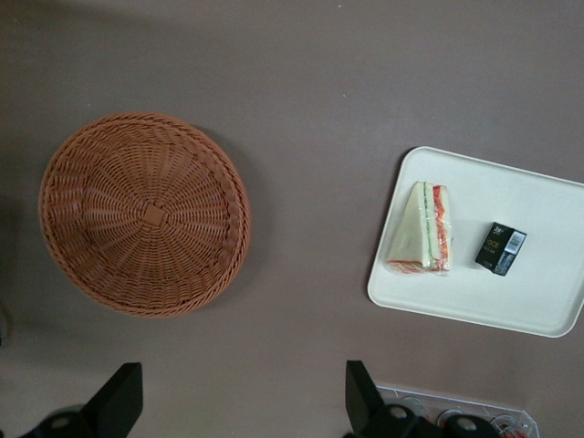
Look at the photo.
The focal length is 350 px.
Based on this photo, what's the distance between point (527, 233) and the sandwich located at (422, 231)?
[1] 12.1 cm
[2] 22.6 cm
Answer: 2
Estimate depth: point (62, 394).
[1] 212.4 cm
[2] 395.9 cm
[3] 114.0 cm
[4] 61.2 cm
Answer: 4
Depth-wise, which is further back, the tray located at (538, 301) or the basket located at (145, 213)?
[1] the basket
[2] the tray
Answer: 2
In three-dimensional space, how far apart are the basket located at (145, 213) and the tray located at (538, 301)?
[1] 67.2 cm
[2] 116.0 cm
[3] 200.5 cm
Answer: 1
